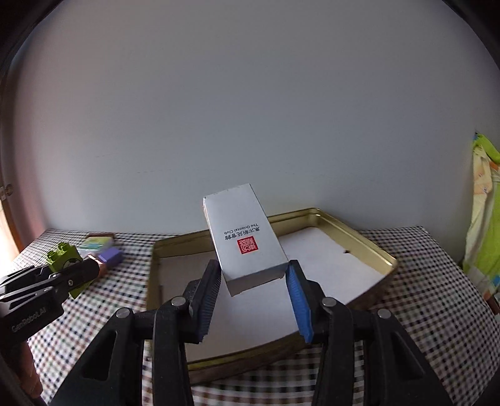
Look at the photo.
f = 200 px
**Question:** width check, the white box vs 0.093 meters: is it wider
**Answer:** No

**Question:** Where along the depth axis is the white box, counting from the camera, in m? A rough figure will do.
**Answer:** In this image, the depth of the white box is roughly 0.11 meters.

